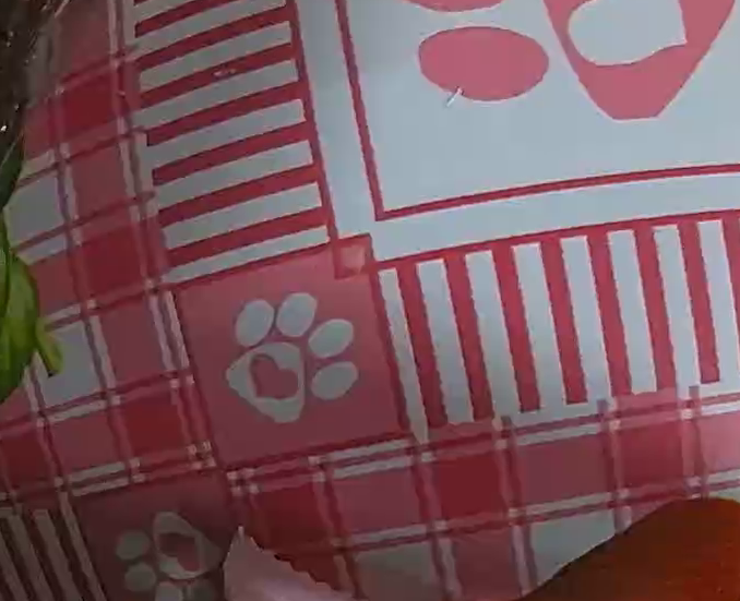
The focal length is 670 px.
Q1. Camera distance of the glossy pink tablecloth seen at (582, 353)? [cm]
A1. 9.0

Q2. Report the point-to-point distance between the spot at (550, 533) and the glossy pink tablecloth seen at (582, 353). [cm]
A2. 2.7

Q3. Work out how far the spot at (33, 267) is from the camera's viewpoint. [cm]
A3. 10.6

Q4. What's the spatial distance between the spot at (71, 517) and the spot at (200, 423)? [cm]
A4. 3.2

Q5. If you measured straight from the spot at (322, 82) to the spot at (636, 580) with a ruler, what would you get? [cm]
A5. 8.8

Q6. Tell me the distance from the viewpoint to the spot at (200, 423). [cm]
A6. 10.0

Q7. I want to know how far the spot at (44, 292) is from the camera. [cm]
A7. 10.5

Q8. Depth estimate for the spot at (550, 533), please. [cm]
A8. 9.0

